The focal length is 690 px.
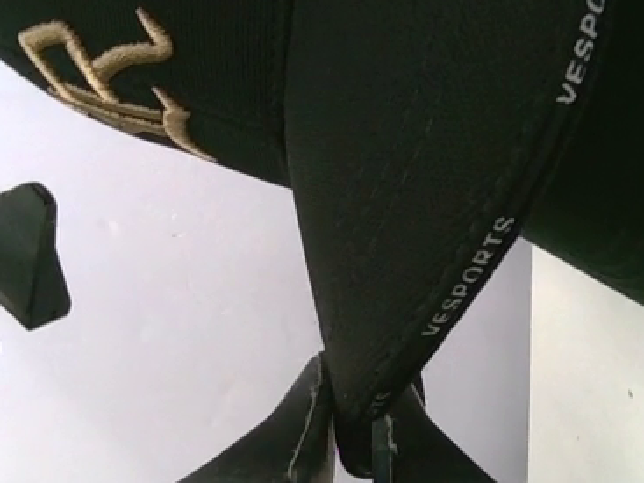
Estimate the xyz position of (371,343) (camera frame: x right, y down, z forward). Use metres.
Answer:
(0.008, 0.016, 0.105)

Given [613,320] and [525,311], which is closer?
[613,320]

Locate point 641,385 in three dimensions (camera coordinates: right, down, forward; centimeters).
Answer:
(18.2, 8.2, 37.1)

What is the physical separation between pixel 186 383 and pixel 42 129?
0.292 m

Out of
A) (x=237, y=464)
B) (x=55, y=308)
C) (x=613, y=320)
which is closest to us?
(x=237, y=464)

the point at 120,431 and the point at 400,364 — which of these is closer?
the point at 400,364

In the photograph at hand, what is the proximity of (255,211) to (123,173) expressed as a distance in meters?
0.133

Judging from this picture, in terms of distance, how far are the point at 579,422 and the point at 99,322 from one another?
0.493 metres

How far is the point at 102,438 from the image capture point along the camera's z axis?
0.762 m

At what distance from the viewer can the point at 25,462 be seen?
0.770m

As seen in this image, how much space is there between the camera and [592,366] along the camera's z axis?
458mm

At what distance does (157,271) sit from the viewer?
0.723m

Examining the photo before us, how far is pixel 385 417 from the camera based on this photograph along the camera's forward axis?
103 mm

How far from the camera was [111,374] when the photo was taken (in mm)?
748

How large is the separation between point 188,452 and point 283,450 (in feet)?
2.348

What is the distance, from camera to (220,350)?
73.8 cm

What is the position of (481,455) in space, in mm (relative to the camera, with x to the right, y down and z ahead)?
(179, 241, 744)

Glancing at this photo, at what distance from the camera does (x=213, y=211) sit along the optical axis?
709mm

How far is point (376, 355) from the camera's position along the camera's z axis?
0.337ft

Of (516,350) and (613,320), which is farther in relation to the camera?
(516,350)

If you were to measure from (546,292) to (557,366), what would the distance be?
65mm

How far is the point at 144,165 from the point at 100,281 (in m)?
0.129

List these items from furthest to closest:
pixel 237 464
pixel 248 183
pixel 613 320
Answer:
pixel 248 183
pixel 613 320
pixel 237 464
